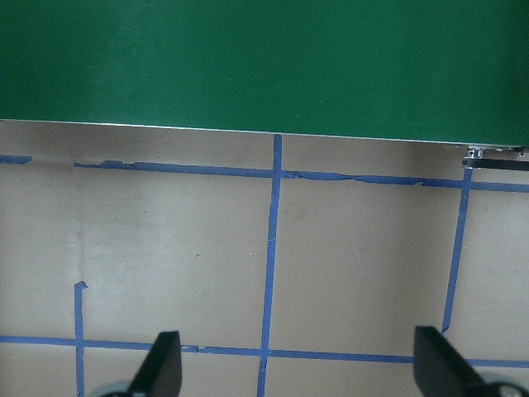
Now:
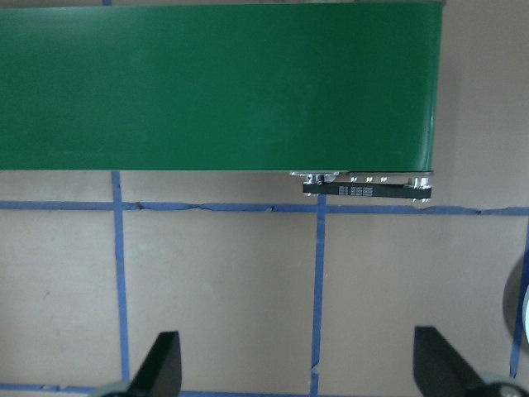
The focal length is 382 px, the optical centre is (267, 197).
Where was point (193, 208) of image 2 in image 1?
[348, 179]
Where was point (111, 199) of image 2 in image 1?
[270, 167]
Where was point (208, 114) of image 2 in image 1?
[403, 88]
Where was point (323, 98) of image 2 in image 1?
[507, 79]
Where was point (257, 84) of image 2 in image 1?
[450, 63]
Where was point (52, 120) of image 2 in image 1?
[256, 85]
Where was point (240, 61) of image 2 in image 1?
[436, 41]
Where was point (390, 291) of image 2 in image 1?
[520, 263]
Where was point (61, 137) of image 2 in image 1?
[263, 102]
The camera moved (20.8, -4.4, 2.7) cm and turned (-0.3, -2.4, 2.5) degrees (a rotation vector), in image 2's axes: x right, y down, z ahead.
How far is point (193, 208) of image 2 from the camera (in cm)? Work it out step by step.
Match in image 1: (348, 179)
Lens distortion: small
With the camera's turn undone = (348, 179) rotated by (0.3, 2.4, -2.5) degrees = (364, 173)
Parallax in x = 364 - 193 = 171 px
Pixels from centre = 364 - 267 = 97 px
Depth = (focal length × move right - pixels from centre × move ahead) / parallax = (382 × 20.8 - 97 × 2.7) / 171 = (7945.6 - 261.9) / 171 = 7683.7 / 171 = 44.9 cm
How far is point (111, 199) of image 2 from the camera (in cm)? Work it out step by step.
Match in image 1: (270, 167)
Lens distortion: small
With the camera's turn undone = (270, 167) rotated by (0.3, 2.4, -2.5) degrees = (285, 164)
Parallax in x = 285 - 111 = 174 px
Pixels from centre = 285 - 267 = 18 px
Depth = (focal length × move right - pixels from centre × move ahead) / parallax = (382 × 20.8 - 18 × 2.7) / 174 = (7945.6 - 48.6) / 174 = 7897 / 174 = 45.4 cm
